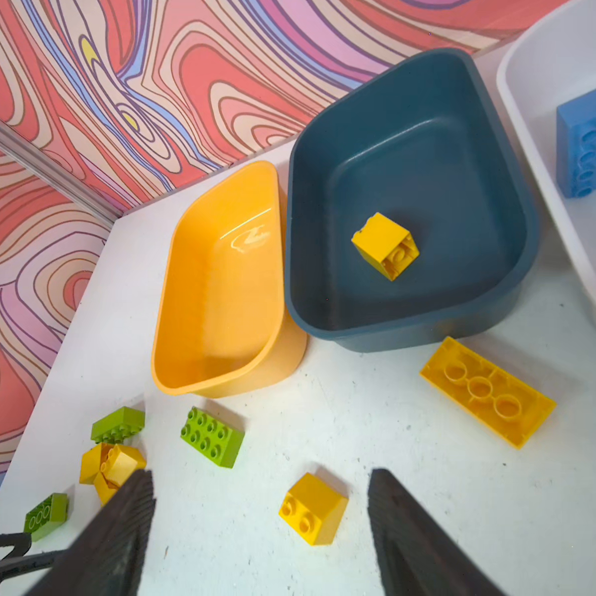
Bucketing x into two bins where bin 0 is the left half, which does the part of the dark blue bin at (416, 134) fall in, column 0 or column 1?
column 1
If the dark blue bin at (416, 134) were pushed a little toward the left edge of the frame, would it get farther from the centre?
no
